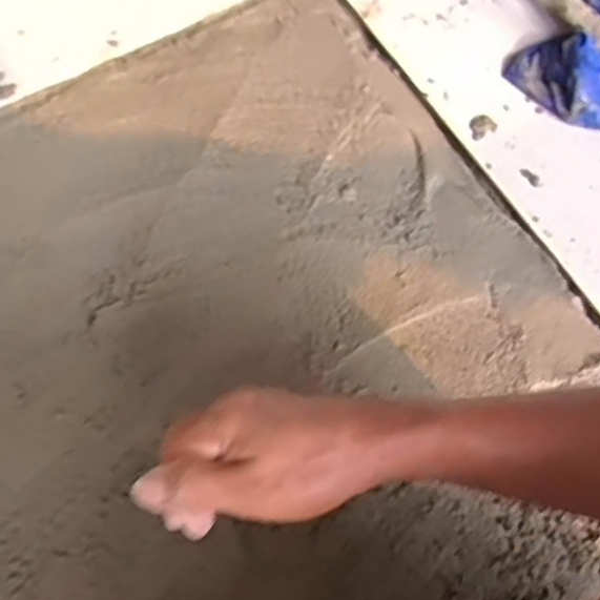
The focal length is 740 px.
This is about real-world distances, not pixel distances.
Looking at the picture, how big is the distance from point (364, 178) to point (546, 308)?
0.685 feet

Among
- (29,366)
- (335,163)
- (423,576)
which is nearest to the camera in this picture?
(423,576)

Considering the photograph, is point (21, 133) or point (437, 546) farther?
point (21, 133)

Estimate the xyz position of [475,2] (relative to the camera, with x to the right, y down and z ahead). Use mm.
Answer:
(190, -323, 780)

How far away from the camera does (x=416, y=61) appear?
0.751 meters

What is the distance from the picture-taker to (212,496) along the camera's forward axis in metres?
0.345

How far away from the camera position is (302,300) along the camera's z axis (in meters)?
0.660

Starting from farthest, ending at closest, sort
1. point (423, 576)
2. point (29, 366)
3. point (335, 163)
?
point (335, 163), point (29, 366), point (423, 576)

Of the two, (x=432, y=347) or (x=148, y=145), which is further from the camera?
(x=148, y=145)

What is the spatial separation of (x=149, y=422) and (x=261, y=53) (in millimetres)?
401

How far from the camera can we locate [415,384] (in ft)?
2.078

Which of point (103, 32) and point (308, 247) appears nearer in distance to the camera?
point (308, 247)

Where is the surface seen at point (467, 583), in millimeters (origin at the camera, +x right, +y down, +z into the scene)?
(129, 218, 584)

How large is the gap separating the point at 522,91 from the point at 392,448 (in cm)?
50.3

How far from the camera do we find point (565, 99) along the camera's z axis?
27.38 inches

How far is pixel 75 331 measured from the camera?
654 mm

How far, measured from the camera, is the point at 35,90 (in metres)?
0.752

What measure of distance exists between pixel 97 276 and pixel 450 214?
0.335 m

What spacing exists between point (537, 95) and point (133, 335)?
0.455 meters

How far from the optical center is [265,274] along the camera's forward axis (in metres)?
0.674

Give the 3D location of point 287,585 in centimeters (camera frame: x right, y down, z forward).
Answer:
(-1.0, 21.6, 57.4)

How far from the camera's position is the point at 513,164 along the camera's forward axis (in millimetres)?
699

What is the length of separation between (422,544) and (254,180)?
14.12 inches
